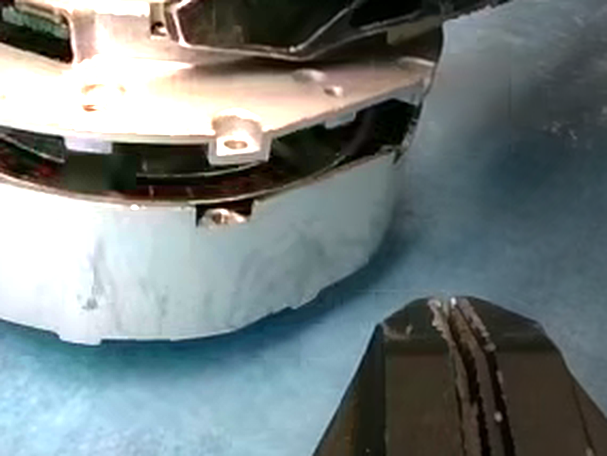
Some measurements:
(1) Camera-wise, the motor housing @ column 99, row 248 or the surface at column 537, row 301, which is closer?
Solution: The motor housing @ column 99, row 248
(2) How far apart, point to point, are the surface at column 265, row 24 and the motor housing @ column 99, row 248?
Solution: Roughly 38 mm
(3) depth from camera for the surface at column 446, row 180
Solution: Roughly 181 mm
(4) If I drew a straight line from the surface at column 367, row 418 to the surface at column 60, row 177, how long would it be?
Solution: Roughly 57 mm
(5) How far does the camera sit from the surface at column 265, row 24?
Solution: Roughly 117 mm
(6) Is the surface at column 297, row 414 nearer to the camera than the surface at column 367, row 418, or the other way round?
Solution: The surface at column 367, row 418
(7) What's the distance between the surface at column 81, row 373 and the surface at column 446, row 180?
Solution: Roughly 90 mm
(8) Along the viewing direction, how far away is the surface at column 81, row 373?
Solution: Roughly 127 mm
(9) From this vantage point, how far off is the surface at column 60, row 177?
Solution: Roughly 111 mm
